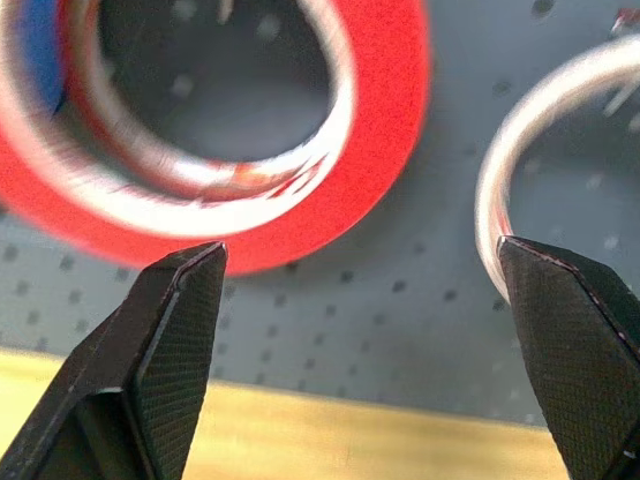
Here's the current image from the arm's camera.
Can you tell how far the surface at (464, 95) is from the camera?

5.4 inches

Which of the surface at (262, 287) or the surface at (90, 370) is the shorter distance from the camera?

the surface at (90, 370)

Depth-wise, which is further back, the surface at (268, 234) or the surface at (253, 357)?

the surface at (253, 357)

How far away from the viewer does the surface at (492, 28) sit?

5.0 inches

